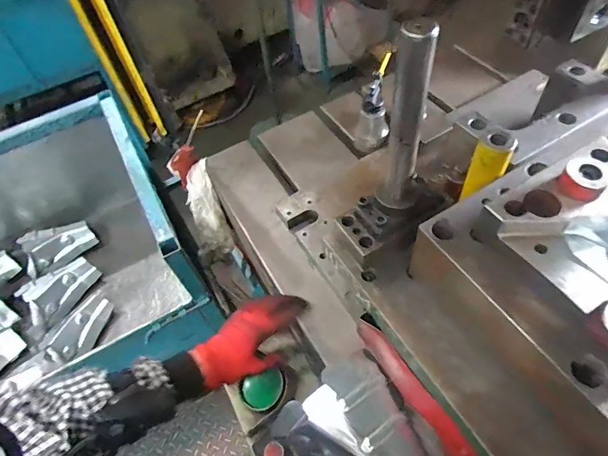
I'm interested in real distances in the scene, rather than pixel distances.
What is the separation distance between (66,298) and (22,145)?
44.4 centimetres

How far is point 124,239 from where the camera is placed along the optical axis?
1.274 metres

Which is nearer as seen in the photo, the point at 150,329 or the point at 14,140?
the point at 150,329

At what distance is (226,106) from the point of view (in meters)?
2.823

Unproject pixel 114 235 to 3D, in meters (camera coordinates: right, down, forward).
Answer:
(-0.603, 0.024, 1.286)

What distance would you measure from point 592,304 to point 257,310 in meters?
0.370

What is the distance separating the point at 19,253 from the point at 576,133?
143.4 cm

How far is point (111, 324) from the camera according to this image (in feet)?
3.733

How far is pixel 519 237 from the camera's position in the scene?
1.281 feet

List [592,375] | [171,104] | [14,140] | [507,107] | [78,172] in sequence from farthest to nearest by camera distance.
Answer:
[171,104], [78,172], [14,140], [507,107], [592,375]

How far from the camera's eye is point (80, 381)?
0.412 meters

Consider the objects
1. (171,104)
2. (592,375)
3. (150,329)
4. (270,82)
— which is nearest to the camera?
(592,375)

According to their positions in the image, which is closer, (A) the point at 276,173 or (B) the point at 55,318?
(A) the point at 276,173

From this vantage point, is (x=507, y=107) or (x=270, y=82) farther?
(x=270, y=82)

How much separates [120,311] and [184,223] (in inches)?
18.01

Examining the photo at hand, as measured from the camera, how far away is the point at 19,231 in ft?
4.339

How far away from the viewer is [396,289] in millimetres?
561

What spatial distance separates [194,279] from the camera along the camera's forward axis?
90.3cm

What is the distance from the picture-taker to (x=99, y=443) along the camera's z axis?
15.40 inches

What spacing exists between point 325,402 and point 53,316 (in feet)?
3.292

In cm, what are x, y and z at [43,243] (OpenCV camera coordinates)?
(-78.1, 4.7, 120.8)

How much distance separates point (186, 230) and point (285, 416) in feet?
3.661

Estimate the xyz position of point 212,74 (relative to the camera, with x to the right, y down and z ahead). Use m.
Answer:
(-0.616, -1.041, 2.719)
